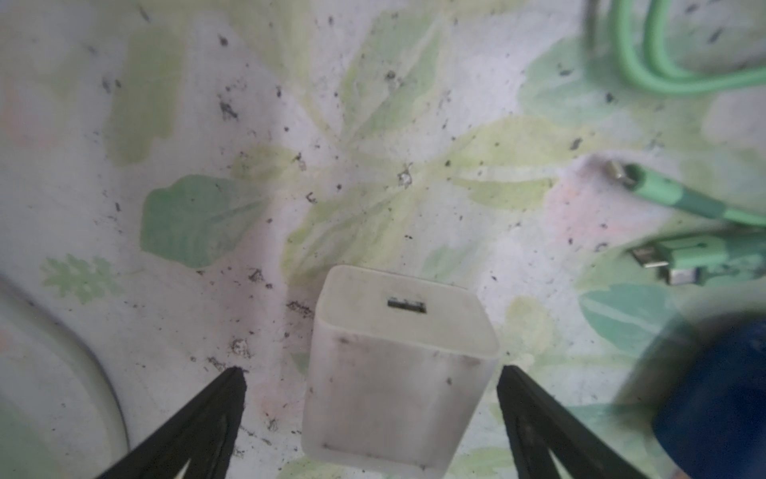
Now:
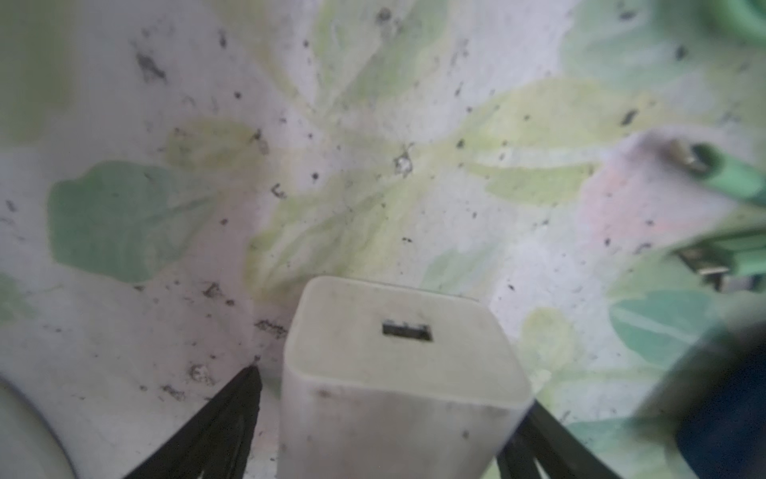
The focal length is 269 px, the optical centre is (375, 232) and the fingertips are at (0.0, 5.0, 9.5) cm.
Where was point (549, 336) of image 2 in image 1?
[529, 323]
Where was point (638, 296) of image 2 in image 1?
[602, 288]
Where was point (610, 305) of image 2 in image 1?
[579, 296]
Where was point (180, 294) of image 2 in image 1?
[231, 278]
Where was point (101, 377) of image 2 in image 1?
[160, 348]
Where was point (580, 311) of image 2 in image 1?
[554, 300]
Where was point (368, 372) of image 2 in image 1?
[376, 328]
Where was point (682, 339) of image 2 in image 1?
[647, 329]
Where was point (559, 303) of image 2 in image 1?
[535, 292]
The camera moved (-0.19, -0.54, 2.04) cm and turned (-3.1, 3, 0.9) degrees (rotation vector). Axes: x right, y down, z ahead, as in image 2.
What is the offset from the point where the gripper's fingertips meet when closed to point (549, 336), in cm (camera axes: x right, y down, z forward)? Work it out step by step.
Same point in image 1: (529, 323)
Lens distortion: small
With the camera's turn undone = (529, 323) rotated by (3.1, -3, -0.9) degrees = (510, 303)
Parallax in x = 510 - 549 = -39 px
Pixels from centre = 510 - 375 = 135 px
Depth = (focal length * move right - pixels from centre * move ahead) / parallax = (269 * (-0.19) - 135 * 2.04) / (-39) = (-51.11 - 275.4) / (-39) = -326.51 / (-39) = 8.4 cm
Right of the camera = (x - centre x) * depth / focal length = (549 - 375) * 8.4 / 269 = 5.4 cm
Down from the camera = (y - centre y) * depth / focal length = (336 - 232) * 8.4 / 269 = 3.2 cm
From the fingertips = (right, down, depth) - fingertips = (5.4, 3.2, 8.4) - (0.0, 5.0, 9.5) = (5.4, -1.8, -1.1) cm
Would the fingertips close on that exact spot? no
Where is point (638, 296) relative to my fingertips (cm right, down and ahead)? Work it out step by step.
Same point in image 1: (602, 288)
Lens distortion: small
With the camera's turn undone = (602, 288) rotated by (3.1, -3, -0.9) degrees = (578, 268)
Parallax in x = 578 - 638 = -60 px
Pixels from centre = 578 - 375 = 203 px
Depth = (focal length * move right - pixels from centre * move ahead) / parallax = (269 * (-0.19) - 203 * 2.04) / (-60) = (-51.11 - 414.12) / (-60) = -465.23 / (-60) = 7.8 cm
Right of the camera = (x - centre x) * depth / focal length = (638 - 375) * 7.8 / 269 = 7.6 cm
Down from the camera = (y - centre y) * depth / focal length = (296 - 232) * 7.8 / 269 = 1.9 cm
From the fingertips = (right, down, depth) - fingertips = (7.6, 1.9, 7.8) - (0.0, 5.0, 9.5) = (7.6, -3.1, -1.7) cm
Would the fingertips close on that exact spot? no
